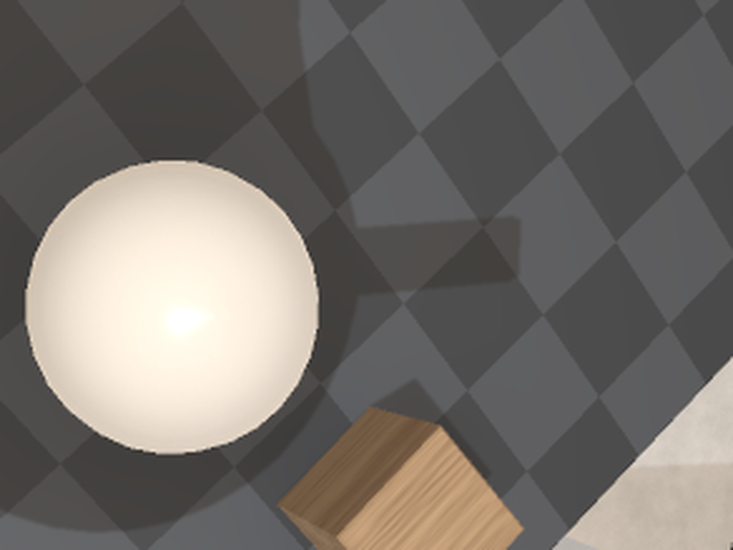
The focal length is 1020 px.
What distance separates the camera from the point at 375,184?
0.25 m

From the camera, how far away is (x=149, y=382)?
17.3 centimetres

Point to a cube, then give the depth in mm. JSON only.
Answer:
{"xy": [402, 516], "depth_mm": 217}

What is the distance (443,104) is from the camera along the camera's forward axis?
0.26 m

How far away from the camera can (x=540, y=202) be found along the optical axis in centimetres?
27.3

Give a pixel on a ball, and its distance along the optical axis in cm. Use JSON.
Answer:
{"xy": [171, 307], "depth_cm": 17.0}
